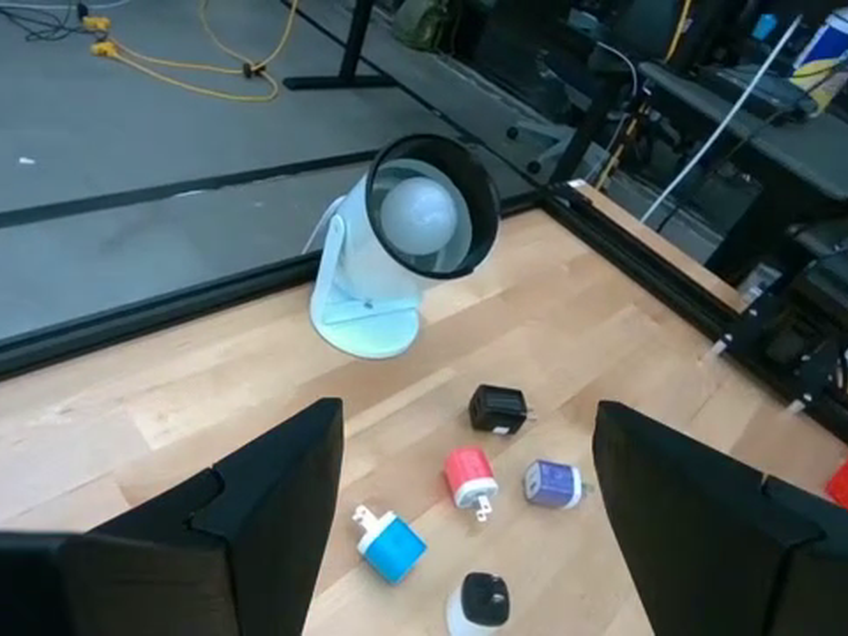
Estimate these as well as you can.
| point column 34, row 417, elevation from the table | 0 mm |
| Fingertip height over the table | 284 mm |
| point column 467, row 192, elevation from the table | 160 mm |
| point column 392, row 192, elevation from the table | 149 mm |
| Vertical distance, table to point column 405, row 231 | 131 mm |
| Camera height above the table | 364 mm |
